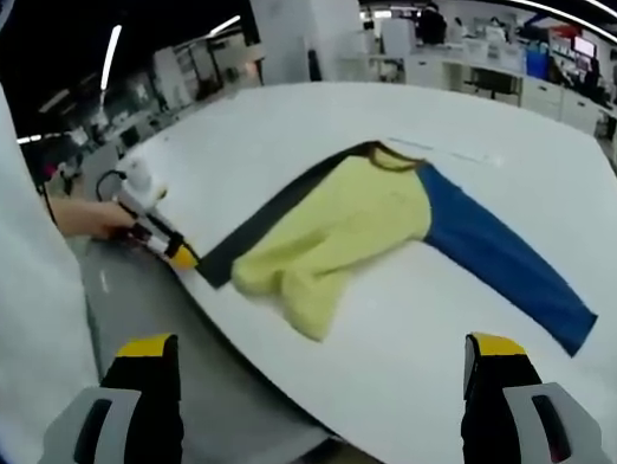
1. What's the camera depth reading for the surface at [187, 224], in metres?
Somewhere near 0.522 m.
2. What's the range from the camera to the surface at [497, 64], in metres?
Looks like 1.380 m.
3. How far from the camera would you say the surface at [417, 117] is, in metres?
Close to 0.674 m.
4. what is distance of the surface at [338, 34] to the camera
I need it in metres.
The depth is 2.353 m.
5. Can you tell how far the surface at [180, 295] is from the camera, in metres?
About 0.387 m from the camera.
6. Seen from the camera, which is farther off, the surface at [485, 302] or the surface at [257, 159]?
The surface at [257, 159] lies farther out.
7. Judging from the image, how far is the surface at [497, 64] from the surface at [338, 34], in metres?
Somewhere around 1.875 m.
